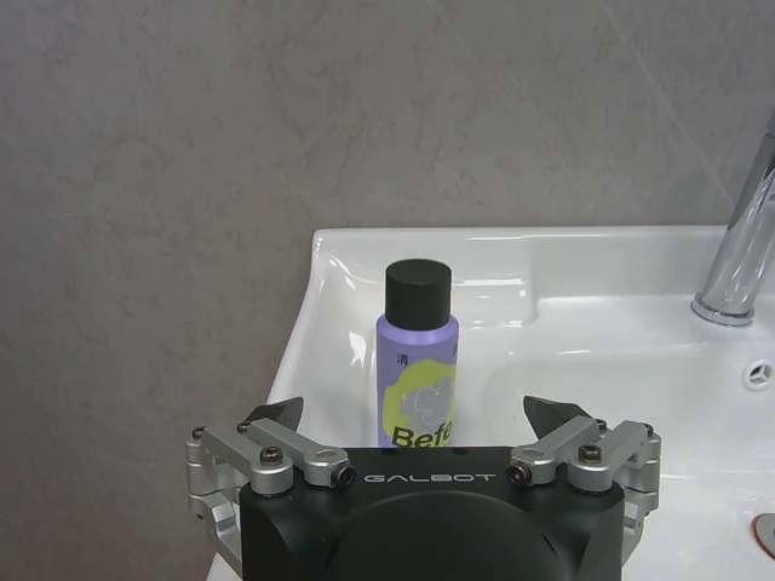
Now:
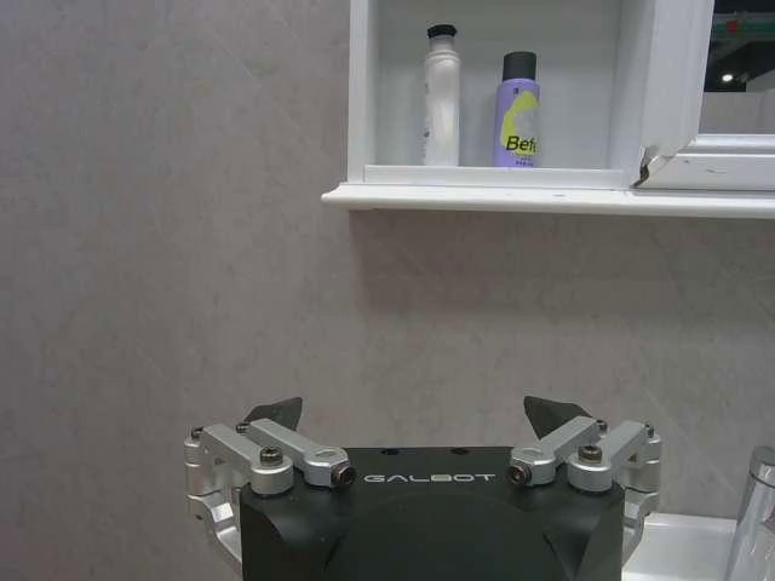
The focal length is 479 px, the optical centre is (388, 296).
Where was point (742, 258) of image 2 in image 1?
out of view
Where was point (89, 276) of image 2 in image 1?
out of view
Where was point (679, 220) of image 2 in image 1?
out of view
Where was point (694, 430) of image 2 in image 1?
[692, 110]
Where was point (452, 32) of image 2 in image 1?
out of view
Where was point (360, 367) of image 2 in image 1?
[235, 45]
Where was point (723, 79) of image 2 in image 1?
out of view
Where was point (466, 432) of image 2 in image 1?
[396, 138]
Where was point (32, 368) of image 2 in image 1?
out of view
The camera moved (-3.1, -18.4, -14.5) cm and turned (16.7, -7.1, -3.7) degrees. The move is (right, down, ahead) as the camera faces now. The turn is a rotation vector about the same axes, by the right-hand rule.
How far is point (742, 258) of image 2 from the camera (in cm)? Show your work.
In image 1: out of view, so can't triangulate
Depth by eye ≈ 52.6 cm
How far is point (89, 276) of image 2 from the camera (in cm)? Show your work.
In image 1: out of view, so can't triangulate
Depth by eye ≈ 64.2 cm
